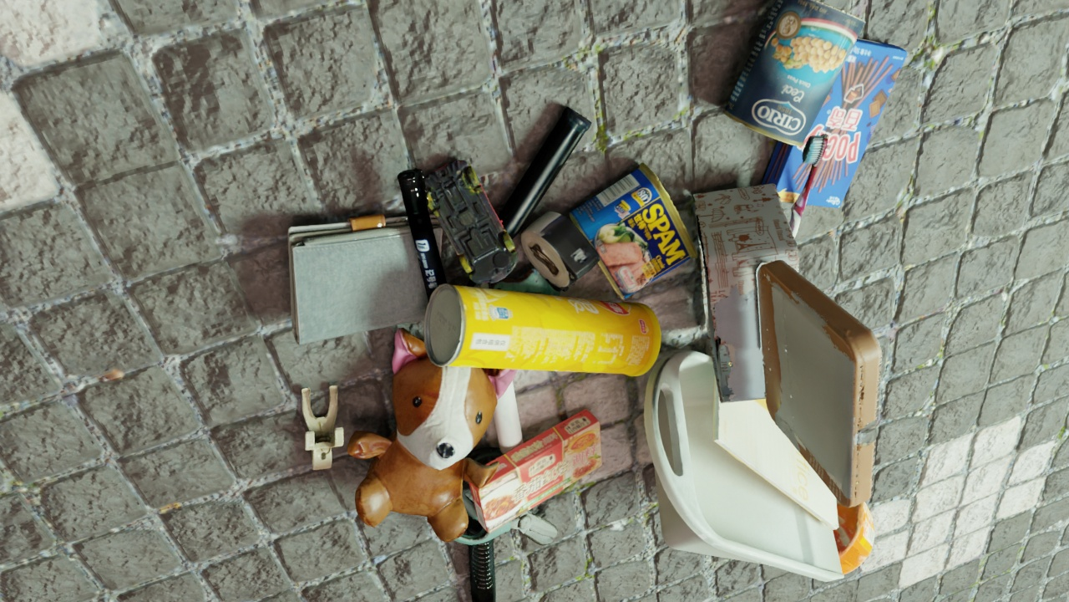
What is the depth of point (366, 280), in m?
0.635
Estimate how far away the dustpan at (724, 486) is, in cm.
78.5
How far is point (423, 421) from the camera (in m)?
0.662
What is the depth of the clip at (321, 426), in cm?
73.4
